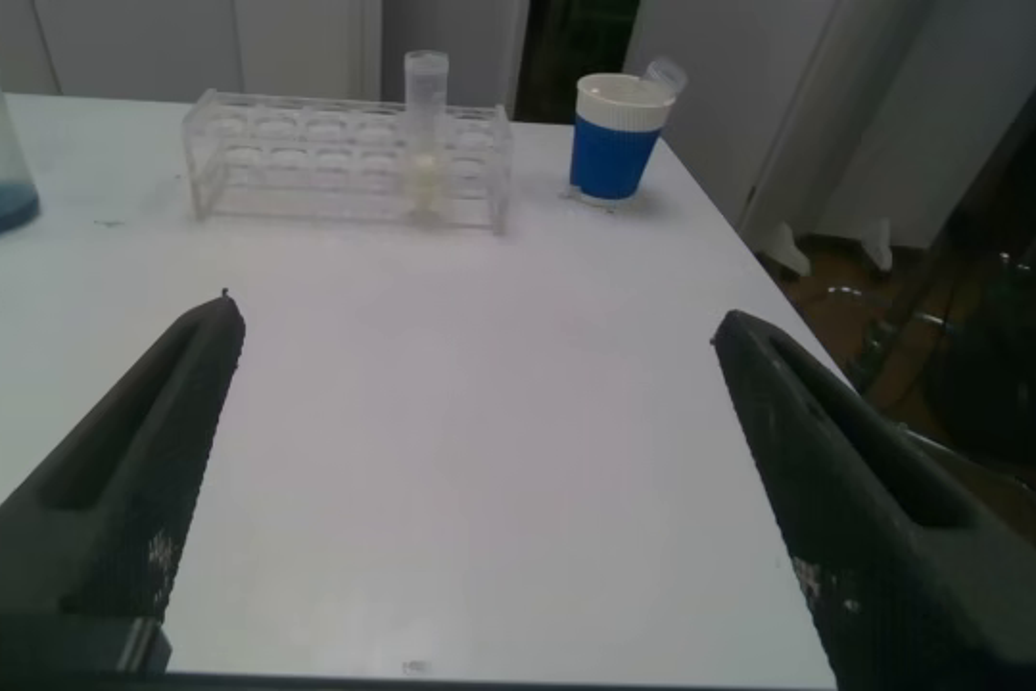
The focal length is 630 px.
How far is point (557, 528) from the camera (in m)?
0.287
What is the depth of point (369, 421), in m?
0.331
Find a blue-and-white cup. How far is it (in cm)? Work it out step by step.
Position in the image: (626, 102)
Edge pixels: (617, 200), (628, 75)
Apparent size = √((628 - 617)² + (200 - 75)²) = 125 px
Real size ≈ 10.2 cm
Depth = focal length · real size / apparent size = 630 · 10.2 / 125 = 51.4 cm
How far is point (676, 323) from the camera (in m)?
0.411
